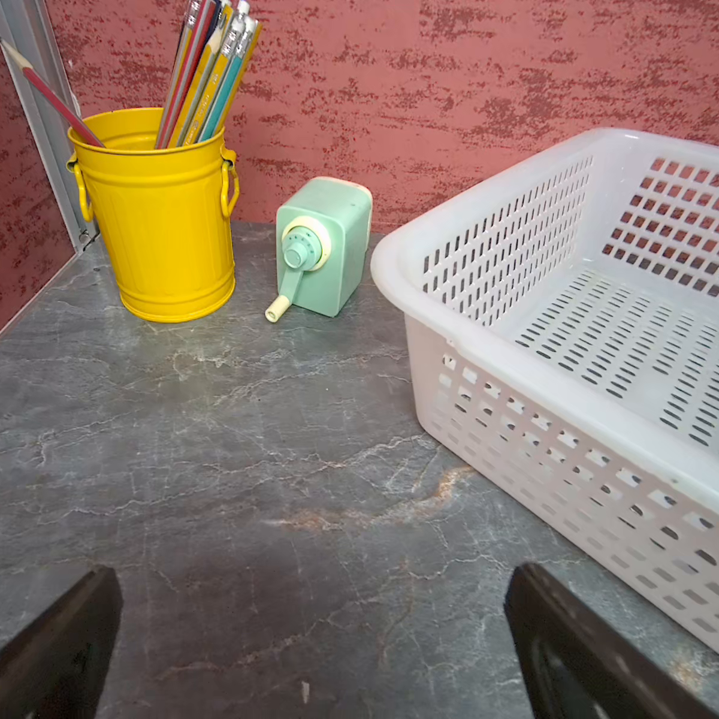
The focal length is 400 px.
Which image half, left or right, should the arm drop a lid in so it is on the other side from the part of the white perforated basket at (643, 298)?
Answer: Left
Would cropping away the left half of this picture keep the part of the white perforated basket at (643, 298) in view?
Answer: Yes
